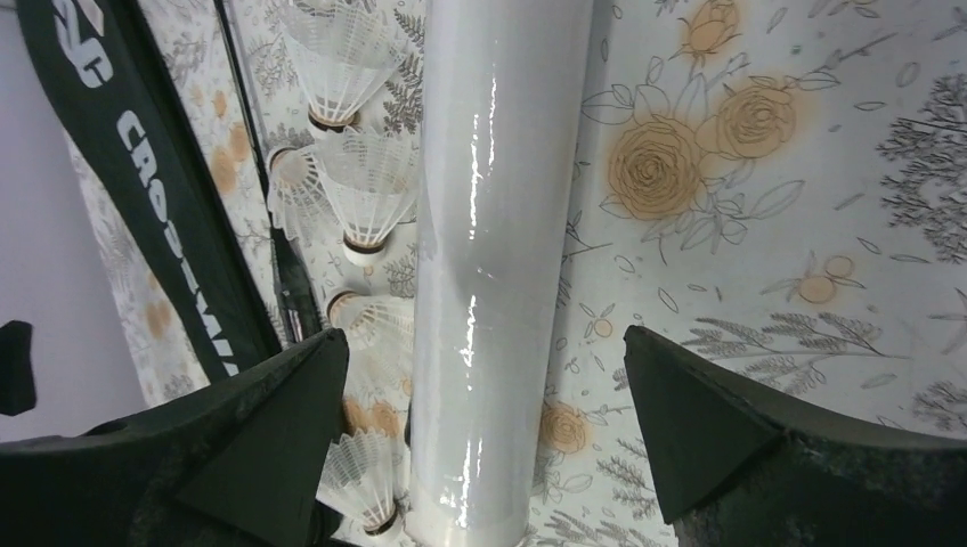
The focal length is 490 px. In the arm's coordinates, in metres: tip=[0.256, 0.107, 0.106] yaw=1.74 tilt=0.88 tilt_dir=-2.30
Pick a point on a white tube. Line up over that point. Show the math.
White tube: pixel (505, 45)
Going straight down, the gripper lands at: (618, 278)
Gap right in the image ≈ -0.023 m
Gap up in the image ≈ 0.093 m
Image right, in the arm's axes = (cos(yaw), sin(yaw)) = (cos(1.74), sin(1.74)) = (-0.168, 0.986)
Image up, in the arm's axes = (-sin(yaw), cos(yaw)) = (-0.986, -0.168)
Move = gap right * image right + gap up * image up = -0.023 * (-0.168, 0.986) + 0.093 * (-0.986, -0.168) = (-0.088, -0.038) m
New position = tip + move = (0.256, 0.107) + (-0.088, -0.038) = (0.168, 0.069) m
Length of the move = sqrt((-0.088)^2 + (-0.038)^2) = 0.096 m
Lined up before moving (within 0.02 m)? 0.096 >= 0.02, so no
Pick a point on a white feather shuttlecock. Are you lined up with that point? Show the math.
White feather shuttlecock: pixel (367, 158)
Going straight down, the gripper lands at: (618, 278)
Gap right in the image ≈ -0.138 m
Gap up in the image ≈ 0.055 m
Image right, in the arm's axes = (cos(yaw), sin(yaw)) = (cos(1.74), sin(1.74)) = (-0.168, 0.986)
Image up, in the arm's axes = (-sin(yaw), cos(yaw)) = (-0.986, -0.168)
Move = gap right * image right + gap up * image up = -0.138 * (-0.168, 0.986) + 0.055 * (-0.986, -0.168) = (-0.031, -0.145) m
New position = tip + move = (0.256, 0.107) + (-0.031, -0.145) = (0.225, -0.038) m
Length of the move = sqrt((-0.031)^2 + (-0.145)^2) = 0.148 m
Lined up (within 0.02 m)? 0.148 >= 0.02, so no
